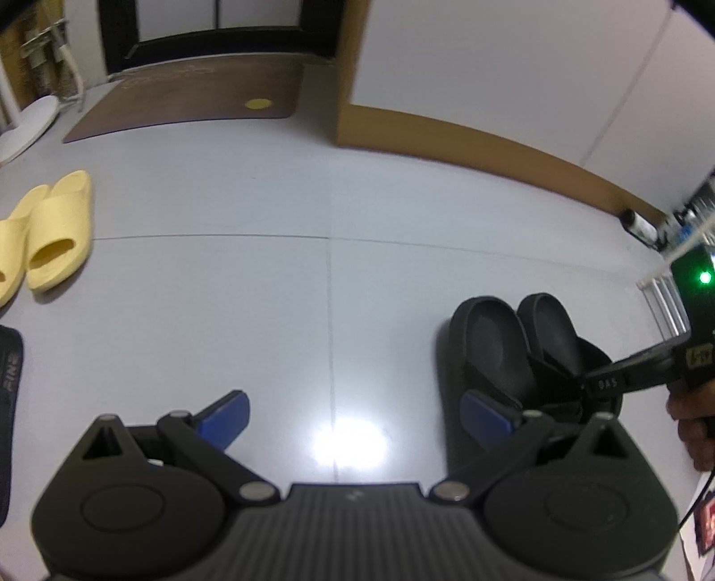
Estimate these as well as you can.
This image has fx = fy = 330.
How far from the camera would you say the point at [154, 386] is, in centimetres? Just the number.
28.4

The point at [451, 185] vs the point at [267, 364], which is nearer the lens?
point at [267, 364]

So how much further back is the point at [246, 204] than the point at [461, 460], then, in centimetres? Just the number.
11.3

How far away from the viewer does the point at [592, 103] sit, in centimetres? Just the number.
38.2

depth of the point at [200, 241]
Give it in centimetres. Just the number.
37.6

